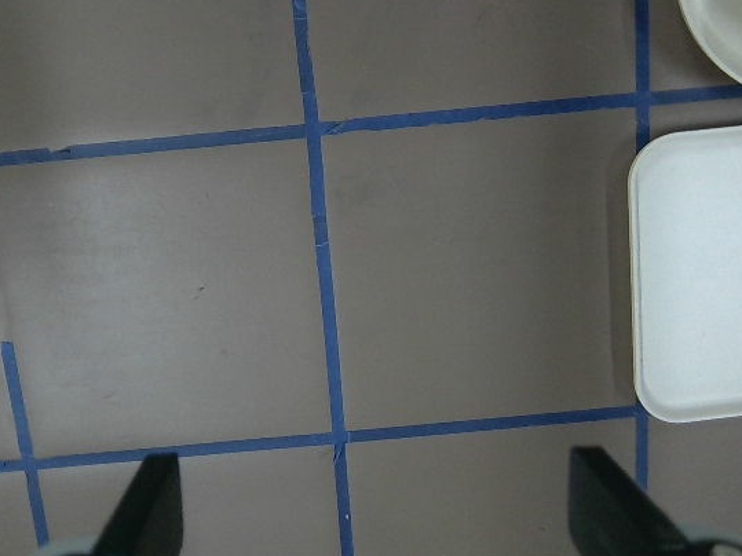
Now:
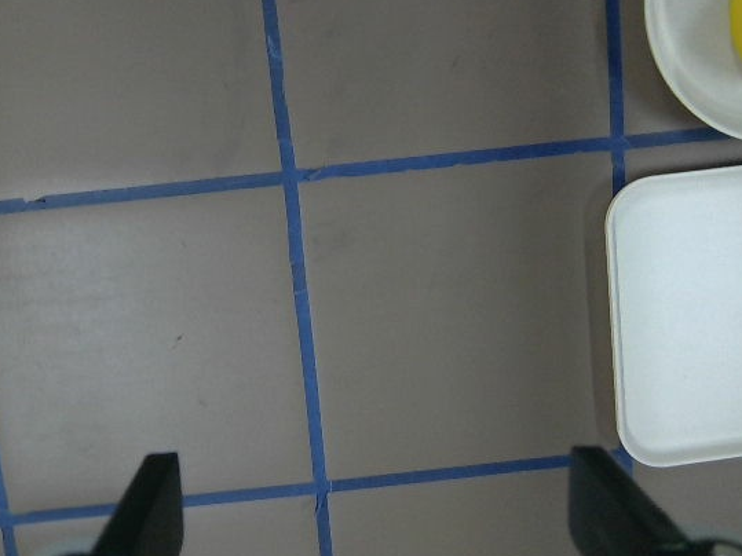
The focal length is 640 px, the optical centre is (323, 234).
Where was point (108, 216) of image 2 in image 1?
[132, 167]
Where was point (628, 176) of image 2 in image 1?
[652, 133]
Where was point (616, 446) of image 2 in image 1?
[632, 403]
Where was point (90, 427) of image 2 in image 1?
[113, 375]
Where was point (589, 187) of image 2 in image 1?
[613, 144]
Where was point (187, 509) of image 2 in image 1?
[208, 457]
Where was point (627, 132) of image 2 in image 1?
[652, 89]
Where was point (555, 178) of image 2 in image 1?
[578, 134]
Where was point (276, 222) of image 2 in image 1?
[298, 175]
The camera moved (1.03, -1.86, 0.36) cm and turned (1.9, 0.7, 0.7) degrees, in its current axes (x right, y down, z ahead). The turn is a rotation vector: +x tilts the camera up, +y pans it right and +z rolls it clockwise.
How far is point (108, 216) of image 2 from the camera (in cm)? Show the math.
Same point in image 1: (132, 167)
Lens distortion: small
With the camera's turn undone = (132, 167) rotated by (-1.9, -0.7, -0.7) degrees = (123, 191)
Shift in y = 191 - 216 = -25 px
Pixels from centre = 191 - 234 = -43 px
Depth = (focal length * move down - pixels from centre * move ahead) / shift = (640 * (-1.86) - (-43) * 0.36) / (-25) = (-1190.4 - (-15.48)) / (-25) = -1174.92 / (-25) = 47.0 cm
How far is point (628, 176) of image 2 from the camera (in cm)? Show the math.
Same point in image 1: (652, 133)
Lens distortion: small
With the camera's turn undone = (652, 133) rotated by (-1.9, -0.7, -0.7) degrees = (640, 151)
Shift in y = 151 - 176 = -25 px
Pixels from centre = 151 - 234 = -83 px
Depth = (focal length * move down - pixels from centre * move ahead) / shift = (640 * (-1.86) - (-83) * 0.36) / (-25) = (-1190.4 - (-29.88)) / (-25) = -1160.52 / (-25) = 46.4 cm
